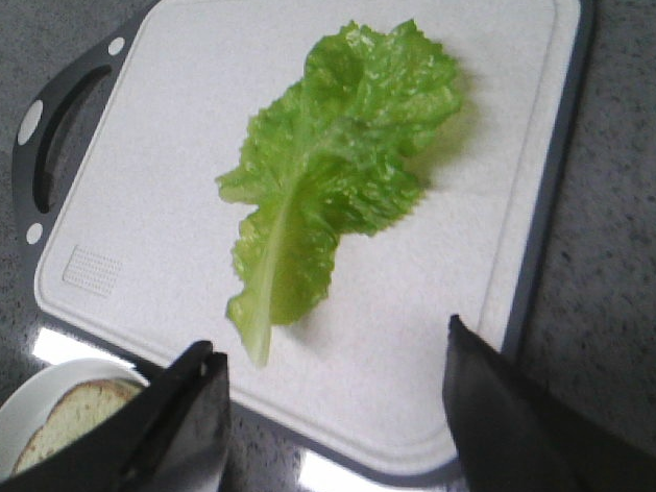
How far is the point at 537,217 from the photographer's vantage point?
8.11 inches

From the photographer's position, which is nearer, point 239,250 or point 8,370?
point 239,250

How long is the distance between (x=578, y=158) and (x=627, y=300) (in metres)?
0.06

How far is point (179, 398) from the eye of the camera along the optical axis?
0.288ft

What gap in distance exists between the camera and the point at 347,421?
21.5 cm

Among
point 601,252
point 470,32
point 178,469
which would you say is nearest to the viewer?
point 178,469

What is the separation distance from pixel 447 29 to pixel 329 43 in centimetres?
6.1

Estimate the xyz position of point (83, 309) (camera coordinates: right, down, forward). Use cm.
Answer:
(-14.7, 3.8, 31.2)

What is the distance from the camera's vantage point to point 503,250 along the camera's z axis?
0.681 feet

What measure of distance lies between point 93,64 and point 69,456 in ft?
1.26

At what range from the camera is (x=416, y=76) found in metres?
0.22

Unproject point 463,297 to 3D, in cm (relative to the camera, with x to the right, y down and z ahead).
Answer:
(5.5, 2.1, 20.9)

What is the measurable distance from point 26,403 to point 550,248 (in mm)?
287

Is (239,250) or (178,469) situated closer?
(178,469)

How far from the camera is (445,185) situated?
0.753 ft

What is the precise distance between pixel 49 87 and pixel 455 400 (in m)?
0.40

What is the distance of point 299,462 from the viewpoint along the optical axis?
226 millimetres

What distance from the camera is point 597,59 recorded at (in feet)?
0.73

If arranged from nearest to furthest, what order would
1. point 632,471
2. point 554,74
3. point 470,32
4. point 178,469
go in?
1. point 632,471
2. point 178,469
3. point 554,74
4. point 470,32

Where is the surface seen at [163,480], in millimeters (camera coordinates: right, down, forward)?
(-25, 35, 78)

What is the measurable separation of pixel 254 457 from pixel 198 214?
13.4 centimetres

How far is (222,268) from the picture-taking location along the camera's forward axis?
0.897ft

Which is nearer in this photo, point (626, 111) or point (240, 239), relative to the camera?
point (626, 111)
